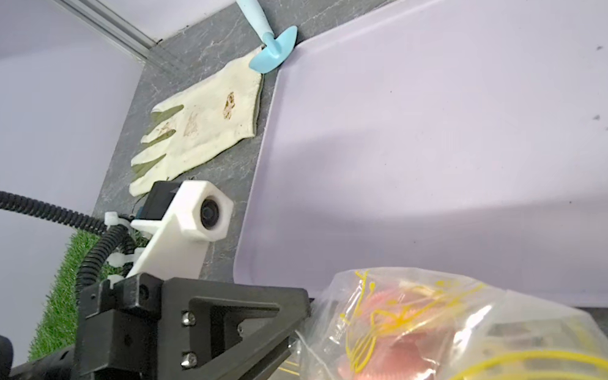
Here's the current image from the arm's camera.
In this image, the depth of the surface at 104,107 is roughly 82.1 centimeters.
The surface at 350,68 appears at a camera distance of 42.9 centimeters.
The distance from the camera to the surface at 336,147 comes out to 39.8 centimeters.
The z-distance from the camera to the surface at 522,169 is 26.2 centimeters.
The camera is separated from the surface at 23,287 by 70.3 centimeters.
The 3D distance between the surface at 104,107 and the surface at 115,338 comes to 68.8 centimeters.
